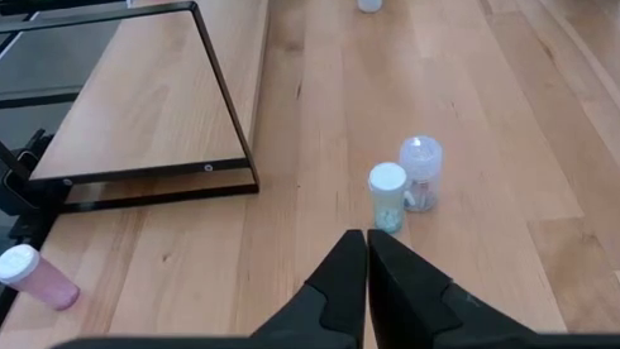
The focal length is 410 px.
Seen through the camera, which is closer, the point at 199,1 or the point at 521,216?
the point at 521,216

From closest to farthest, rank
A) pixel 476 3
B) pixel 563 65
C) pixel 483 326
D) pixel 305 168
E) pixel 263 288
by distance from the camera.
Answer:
1. pixel 483 326
2. pixel 263 288
3. pixel 305 168
4. pixel 563 65
5. pixel 476 3

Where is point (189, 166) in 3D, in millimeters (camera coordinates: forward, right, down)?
(362, -104, -7)

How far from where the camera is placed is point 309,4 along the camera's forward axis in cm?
61.0

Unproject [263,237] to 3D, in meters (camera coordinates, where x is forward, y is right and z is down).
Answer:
(0.353, -0.039, 0.053)

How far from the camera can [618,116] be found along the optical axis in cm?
37.5

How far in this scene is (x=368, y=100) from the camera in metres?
0.446

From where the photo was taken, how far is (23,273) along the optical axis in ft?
0.969

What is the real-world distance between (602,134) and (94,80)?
0.530m

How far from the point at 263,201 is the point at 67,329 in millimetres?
182

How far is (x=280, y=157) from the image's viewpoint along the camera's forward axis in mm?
411

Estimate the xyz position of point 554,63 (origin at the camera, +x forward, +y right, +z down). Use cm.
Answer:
(43.9, 27.4, -12.4)

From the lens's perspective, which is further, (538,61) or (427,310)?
(538,61)

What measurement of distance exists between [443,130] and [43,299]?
372 mm

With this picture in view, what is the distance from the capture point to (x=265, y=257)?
0.340 metres

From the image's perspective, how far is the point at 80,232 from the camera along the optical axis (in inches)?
15.39

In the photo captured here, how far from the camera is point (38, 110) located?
219.4 centimetres

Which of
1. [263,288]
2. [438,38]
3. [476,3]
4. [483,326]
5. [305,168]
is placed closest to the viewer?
[483,326]

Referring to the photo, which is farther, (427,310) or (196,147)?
(196,147)

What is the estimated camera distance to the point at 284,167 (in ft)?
1.316

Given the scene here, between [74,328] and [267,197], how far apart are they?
0.183 metres

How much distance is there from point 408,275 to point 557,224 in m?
0.299

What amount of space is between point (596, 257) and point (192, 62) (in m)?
0.430
